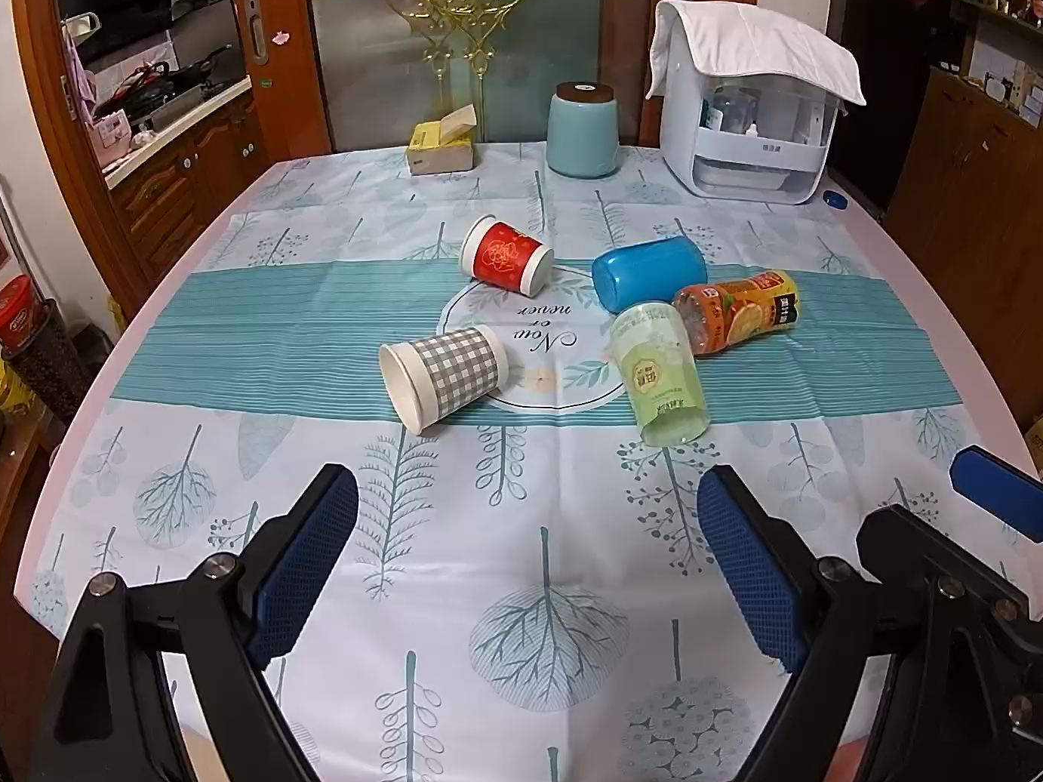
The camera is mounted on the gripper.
Q: Reading the photo row by row from the bottom, which of the light blue canister or the blue plastic cup @ (647, 272) would you reach first?
A: The blue plastic cup
Q: If the image is given a quarter turn counterclockwise, would the grey checked paper cup @ (438, 374) end up below or above the green cup @ (647, 340)?
A: Below
Q: Suppose something hits the green cup @ (647, 340) on the side opposite the grey checked paper cup @ (438, 374). Does the green cup @ (647, 340) move right or left in the image?
A: Left
Q: Suppose the wrist-camera picture is spun 180 degrees. Of the light blue canister or the grey checked paper cup @ (438, 374), which ends up closer to the image's bottom?
A: The light blue canister
